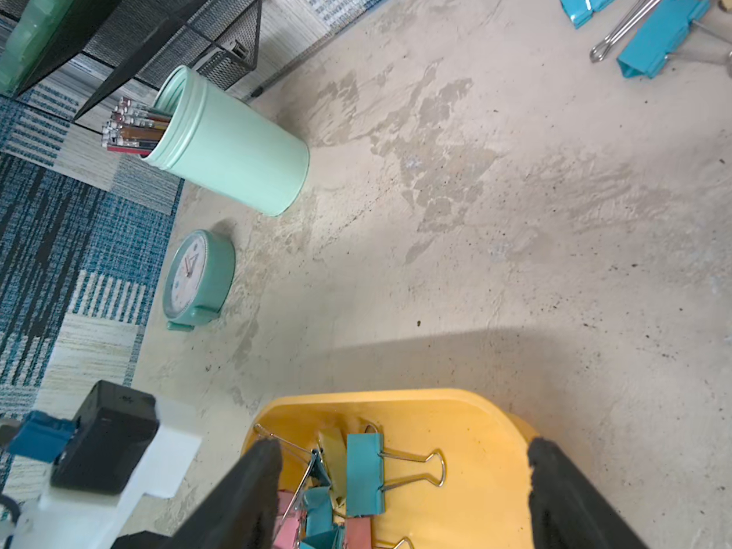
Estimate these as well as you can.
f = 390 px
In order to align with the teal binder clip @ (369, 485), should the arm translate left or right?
left

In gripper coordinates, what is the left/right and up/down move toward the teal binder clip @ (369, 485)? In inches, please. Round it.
left 1, then down 8

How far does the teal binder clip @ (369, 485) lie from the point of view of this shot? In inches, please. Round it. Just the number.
11

